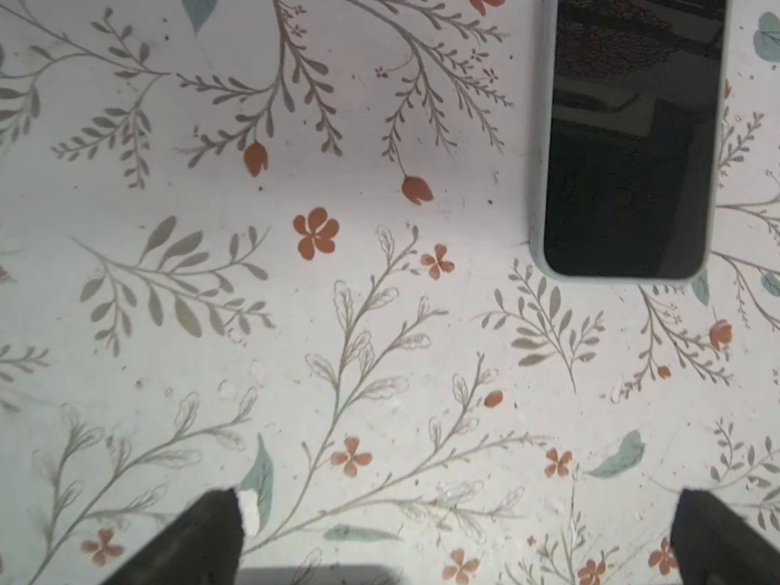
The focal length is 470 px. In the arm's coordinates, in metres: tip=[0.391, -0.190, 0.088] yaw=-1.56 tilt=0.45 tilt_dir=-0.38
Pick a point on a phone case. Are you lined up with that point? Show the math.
Phone case: at (536, 237)
Where the gripper would land: (412, 380)
Gap right in the picture ≈ 0.047 m
Gap up in the picture ≈ 0.052 m
Picture right, in the arm's axes = (cos(yaw), sin(yaw)) = (cos(-1.56), sin(-1.56)) = (0.011, -1.000)
Picture up, in the arm's axes = (-sin(yaw), cos(yaw)) = (1.000, 0.011)
Move = gap right · picture right + gap up · picture up = 0.047 · (0.011, -1.000) + 0.052 · (1.000, 0.011) = (0.053, -0.046) m
Target = tip + move = (0.391, -0.190) + (0.053, -0.046) = (0.444, -0.236) m
Distance to move = √(0.053² + (-0.046)²) = 0.070 m
Lined up (within 0.02 m)? 0.070 ≥ 0.02, so no
